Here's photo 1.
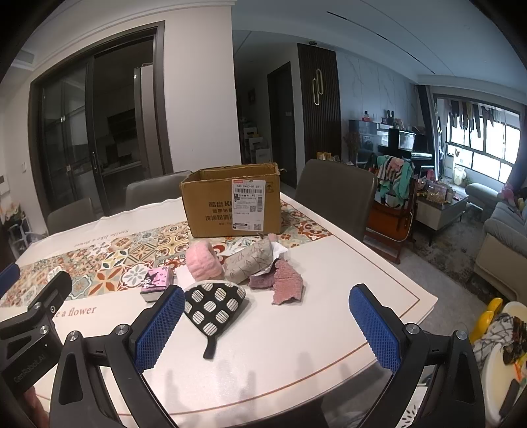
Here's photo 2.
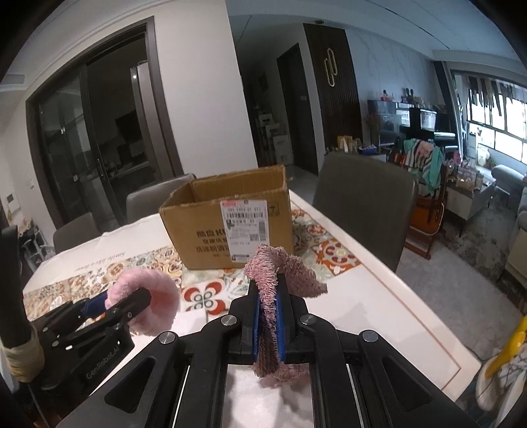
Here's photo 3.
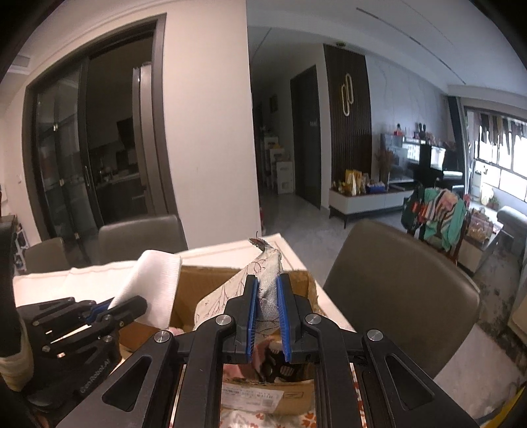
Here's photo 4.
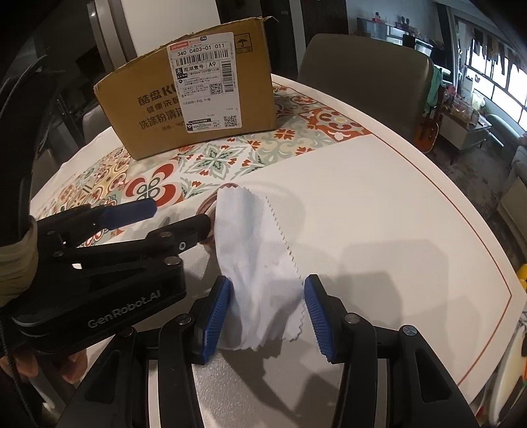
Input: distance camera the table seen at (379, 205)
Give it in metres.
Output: About 0.16 meters.
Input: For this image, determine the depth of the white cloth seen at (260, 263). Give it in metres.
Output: About 0.14 meters.
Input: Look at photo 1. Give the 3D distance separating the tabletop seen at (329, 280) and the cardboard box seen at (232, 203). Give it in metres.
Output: About 0.26 meters.
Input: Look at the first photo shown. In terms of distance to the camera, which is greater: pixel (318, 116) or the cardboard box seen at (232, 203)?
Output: Pixel (318, 116).
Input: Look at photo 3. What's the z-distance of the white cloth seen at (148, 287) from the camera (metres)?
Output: About 0.16 meters.
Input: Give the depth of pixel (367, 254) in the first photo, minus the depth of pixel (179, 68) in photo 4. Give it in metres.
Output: 0.23 meters.
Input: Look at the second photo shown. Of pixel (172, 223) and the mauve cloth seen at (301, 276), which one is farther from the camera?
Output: Pixel (172, 223).
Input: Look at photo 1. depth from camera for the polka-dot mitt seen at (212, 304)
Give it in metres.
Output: About 0.27 meters.
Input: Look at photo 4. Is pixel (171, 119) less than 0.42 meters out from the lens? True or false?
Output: True.
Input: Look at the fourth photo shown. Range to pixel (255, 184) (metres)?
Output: About 0.19 meters.
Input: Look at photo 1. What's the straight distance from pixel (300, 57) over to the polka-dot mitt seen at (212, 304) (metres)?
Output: About 3.00 meters.
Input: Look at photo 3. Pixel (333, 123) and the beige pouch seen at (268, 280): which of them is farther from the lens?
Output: Pixel (333, 123).
